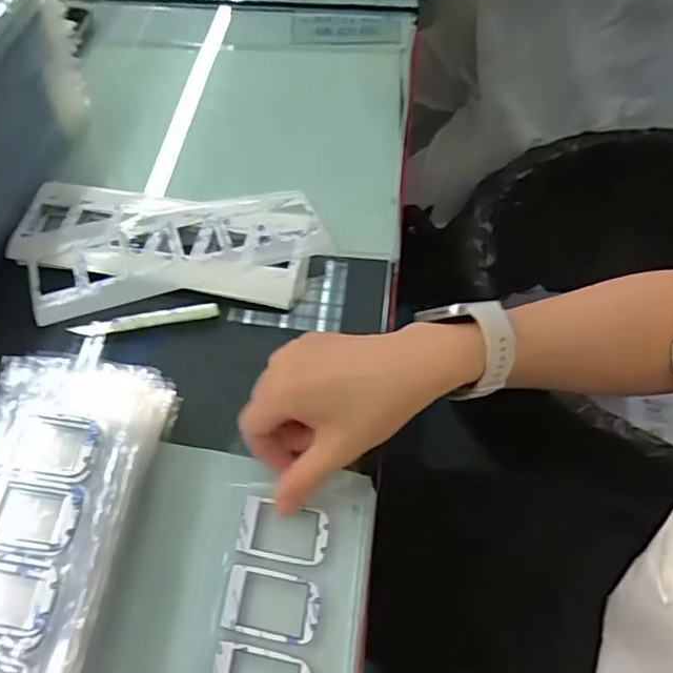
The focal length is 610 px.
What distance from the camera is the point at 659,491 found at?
0.549m

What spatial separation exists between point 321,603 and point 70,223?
13.58 inches

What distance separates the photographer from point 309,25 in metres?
0.694

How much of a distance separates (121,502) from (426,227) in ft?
2.298

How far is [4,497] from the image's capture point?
28.5 cm

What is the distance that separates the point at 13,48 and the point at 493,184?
2.015 feet

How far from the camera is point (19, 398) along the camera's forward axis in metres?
0.320

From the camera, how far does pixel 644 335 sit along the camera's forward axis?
42.1 centimetres

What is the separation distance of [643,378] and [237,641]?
29.9cm

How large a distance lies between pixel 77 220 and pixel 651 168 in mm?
817

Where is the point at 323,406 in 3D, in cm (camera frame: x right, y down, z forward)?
(-1.0, 3.9, 33.9)

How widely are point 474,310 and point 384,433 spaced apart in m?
0.087

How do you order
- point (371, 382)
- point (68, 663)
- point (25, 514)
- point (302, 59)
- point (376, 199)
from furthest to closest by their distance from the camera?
point (376, 199)
point (302, 59)
point (371, 382)
point (25, 514)
point (68, 663)

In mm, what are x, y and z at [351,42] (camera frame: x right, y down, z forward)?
(8, -315, 684)

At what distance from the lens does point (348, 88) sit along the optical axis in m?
0.705

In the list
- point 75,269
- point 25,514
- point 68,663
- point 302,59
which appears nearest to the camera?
point 68,663

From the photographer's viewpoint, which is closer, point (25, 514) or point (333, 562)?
point (25, 514)

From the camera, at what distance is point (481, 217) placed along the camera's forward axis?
824mm

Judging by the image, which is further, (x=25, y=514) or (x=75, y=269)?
(x=75, y=269)

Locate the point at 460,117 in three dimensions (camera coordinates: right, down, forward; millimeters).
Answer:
(198, -376, 1133)

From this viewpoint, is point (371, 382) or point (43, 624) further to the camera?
point (371, 382)

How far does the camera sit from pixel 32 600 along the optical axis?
10.22 inches

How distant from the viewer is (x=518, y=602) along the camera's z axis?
21.82 inches
